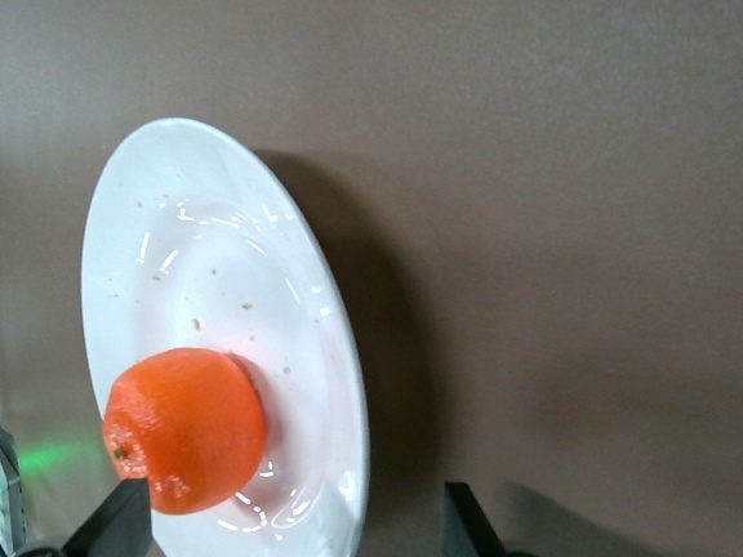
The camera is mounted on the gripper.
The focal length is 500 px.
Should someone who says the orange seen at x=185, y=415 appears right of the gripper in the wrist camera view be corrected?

yes

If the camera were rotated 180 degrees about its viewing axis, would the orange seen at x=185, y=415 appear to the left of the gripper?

no

